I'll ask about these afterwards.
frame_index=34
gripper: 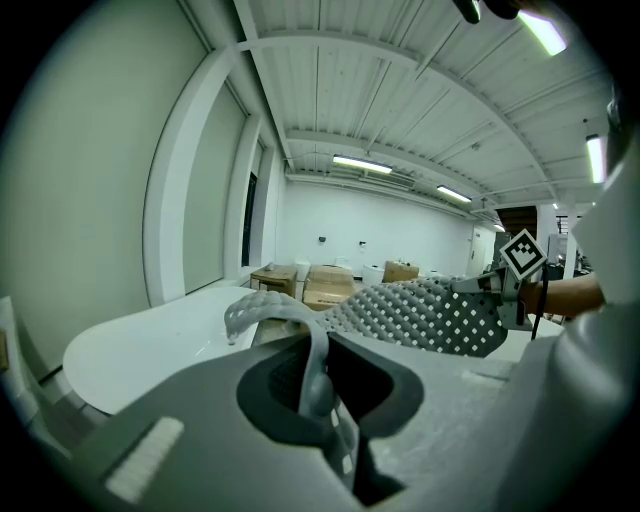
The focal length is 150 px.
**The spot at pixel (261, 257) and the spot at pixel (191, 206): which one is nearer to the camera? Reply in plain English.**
Going with the spot at pixel (191, 206).

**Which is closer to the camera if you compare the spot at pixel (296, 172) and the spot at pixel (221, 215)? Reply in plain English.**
The spot at pixel (221, 215) sits closer.

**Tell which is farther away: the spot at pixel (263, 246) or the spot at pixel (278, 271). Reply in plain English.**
That would be the spot at pixel (263, 246).

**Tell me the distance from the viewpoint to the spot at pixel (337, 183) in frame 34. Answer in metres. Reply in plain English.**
Somewhere near 3.30 m.

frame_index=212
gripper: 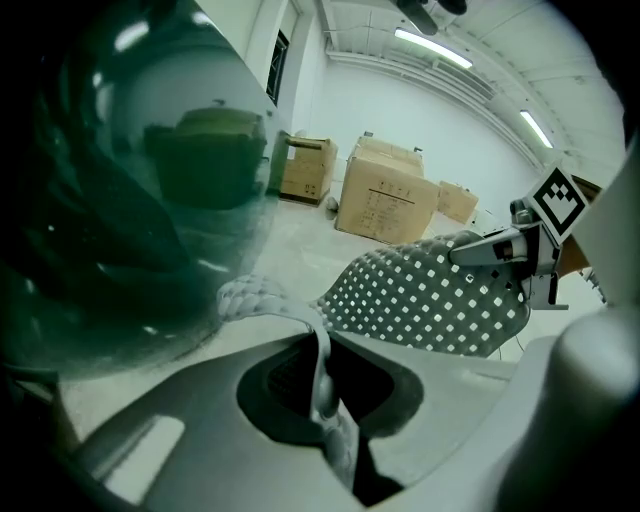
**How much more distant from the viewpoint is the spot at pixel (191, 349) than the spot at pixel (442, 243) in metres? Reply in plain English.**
The gap is 0.09 m.

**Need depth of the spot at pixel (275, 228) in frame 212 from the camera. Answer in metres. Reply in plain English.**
Close to 0.85 m.

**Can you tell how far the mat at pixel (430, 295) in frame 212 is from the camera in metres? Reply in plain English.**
It's roughly 0.19 m from the lens.

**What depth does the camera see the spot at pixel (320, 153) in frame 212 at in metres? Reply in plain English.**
Somewhere near 0.97 m.

